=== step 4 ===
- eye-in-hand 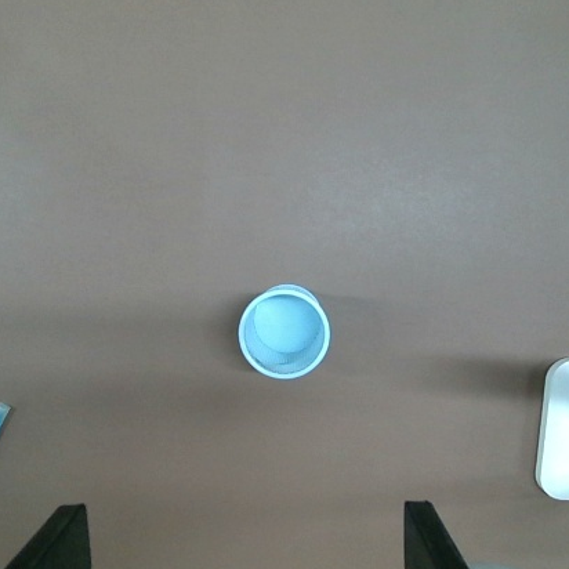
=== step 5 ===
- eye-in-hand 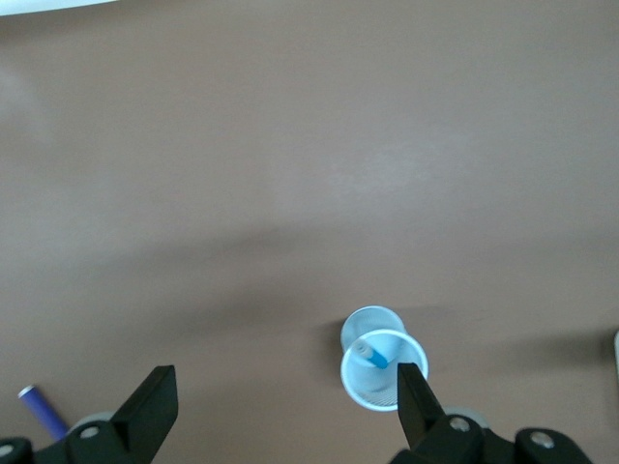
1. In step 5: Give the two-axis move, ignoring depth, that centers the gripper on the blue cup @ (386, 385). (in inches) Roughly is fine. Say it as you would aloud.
Four inches right; six inches down.
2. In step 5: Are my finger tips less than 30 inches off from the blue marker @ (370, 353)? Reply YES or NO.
YES.
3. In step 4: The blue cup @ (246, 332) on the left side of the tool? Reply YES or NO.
YES.
